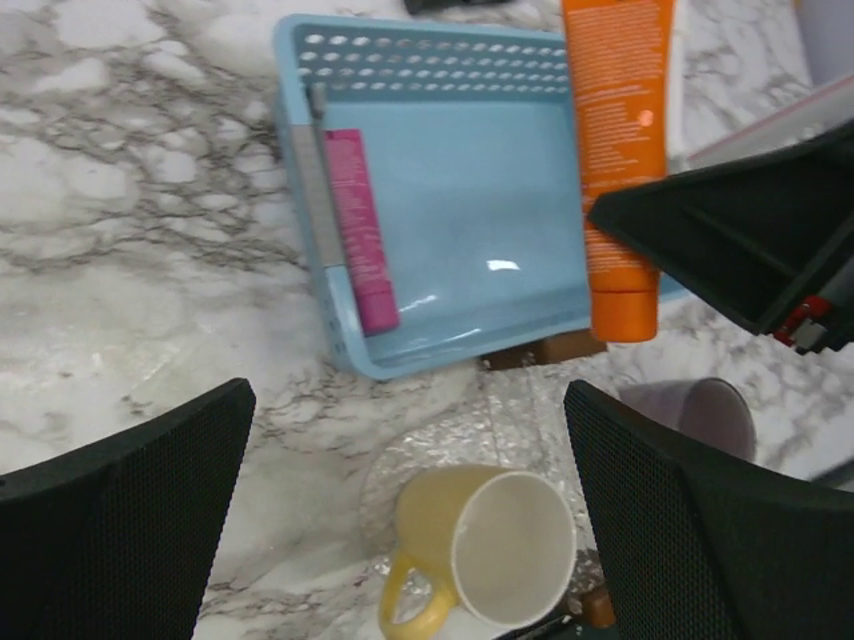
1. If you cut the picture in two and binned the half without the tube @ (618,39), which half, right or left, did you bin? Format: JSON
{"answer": "left"}
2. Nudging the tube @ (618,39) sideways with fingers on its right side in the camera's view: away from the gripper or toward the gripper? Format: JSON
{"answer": "toward the gripper"}
